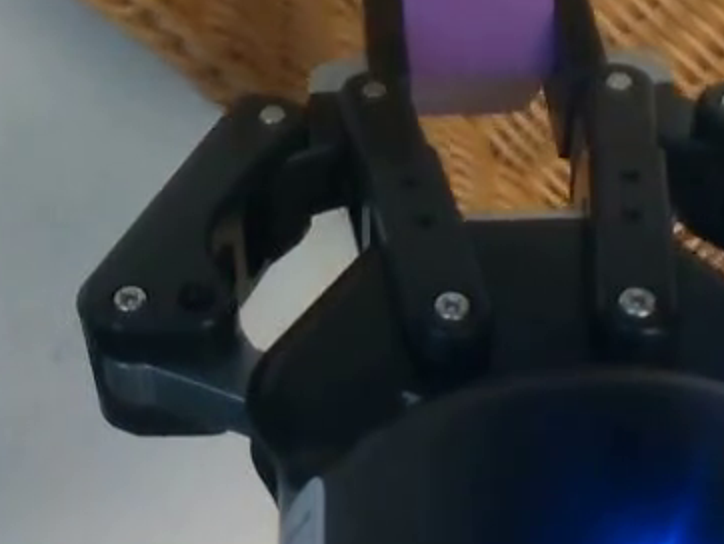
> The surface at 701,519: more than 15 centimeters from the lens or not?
no
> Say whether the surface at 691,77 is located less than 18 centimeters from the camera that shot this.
no
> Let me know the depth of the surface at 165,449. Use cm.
approximately 46.8 centimeters
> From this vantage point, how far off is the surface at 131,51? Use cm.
approximately 36.9 centimeters
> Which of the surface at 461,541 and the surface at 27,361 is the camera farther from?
the surface at 27,361
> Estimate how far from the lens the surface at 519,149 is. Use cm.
approximately 40.0 centimeters
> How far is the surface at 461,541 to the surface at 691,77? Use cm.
approximately 31.3 centimeters
